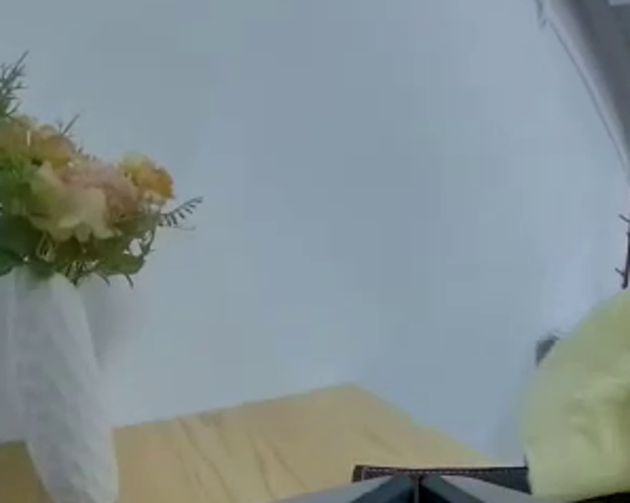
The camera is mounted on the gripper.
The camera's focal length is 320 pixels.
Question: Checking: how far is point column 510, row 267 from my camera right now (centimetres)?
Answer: Maybe 84.0 centimetres.

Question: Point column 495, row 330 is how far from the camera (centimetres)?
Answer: 79.8 centimetres, roughly.

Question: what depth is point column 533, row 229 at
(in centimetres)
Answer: Depth: 92.5 centimetres.

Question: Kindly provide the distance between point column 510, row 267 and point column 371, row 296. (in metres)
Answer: approx 0.549 metres

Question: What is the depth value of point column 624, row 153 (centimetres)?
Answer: Point column 624, row 153 sits about 191.3 centimetres away.

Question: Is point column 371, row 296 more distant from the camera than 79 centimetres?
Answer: no

